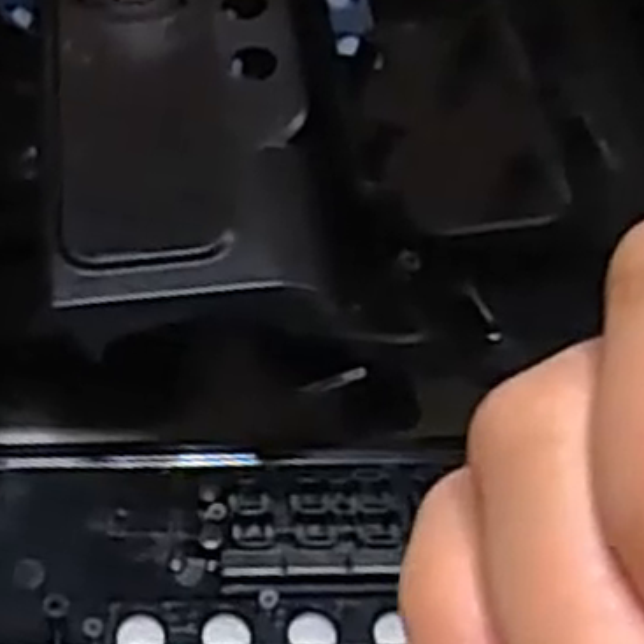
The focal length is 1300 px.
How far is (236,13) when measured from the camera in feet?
1.086

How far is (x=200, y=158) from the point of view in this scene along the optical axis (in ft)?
1.011

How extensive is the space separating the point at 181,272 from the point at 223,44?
69 millimetres

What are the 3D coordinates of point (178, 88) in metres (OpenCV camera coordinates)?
(-0.036, -0.058, 0.319)

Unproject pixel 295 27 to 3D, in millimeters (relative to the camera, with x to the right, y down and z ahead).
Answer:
(-7, -75, 330)

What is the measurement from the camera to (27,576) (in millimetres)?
339

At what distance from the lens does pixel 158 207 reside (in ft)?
0.981

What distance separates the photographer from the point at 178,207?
0.983ft

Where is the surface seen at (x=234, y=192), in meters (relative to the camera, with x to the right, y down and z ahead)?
(-0.021, -0.030, 0.302)

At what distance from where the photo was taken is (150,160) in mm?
307

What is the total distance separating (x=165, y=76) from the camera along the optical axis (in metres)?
0.320

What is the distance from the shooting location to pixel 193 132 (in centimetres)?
31.2

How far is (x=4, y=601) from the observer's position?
1.095ft
